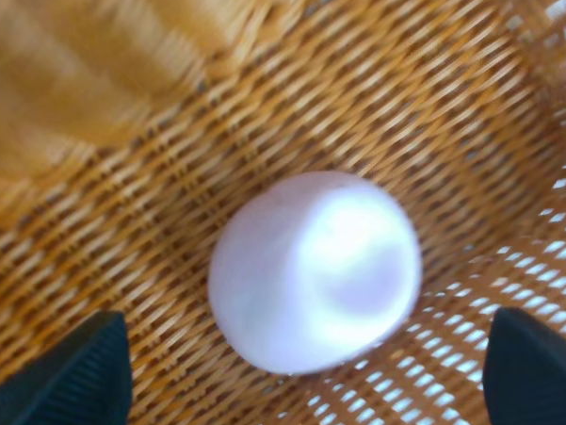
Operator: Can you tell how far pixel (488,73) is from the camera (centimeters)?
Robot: 23.6 cm
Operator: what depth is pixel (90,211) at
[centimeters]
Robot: 21.8 cm
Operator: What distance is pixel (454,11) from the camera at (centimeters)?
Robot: 23.0 cm
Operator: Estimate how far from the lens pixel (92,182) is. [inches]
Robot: 8.5 in
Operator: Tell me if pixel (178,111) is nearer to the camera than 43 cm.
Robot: yes
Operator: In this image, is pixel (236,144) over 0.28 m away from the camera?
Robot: no
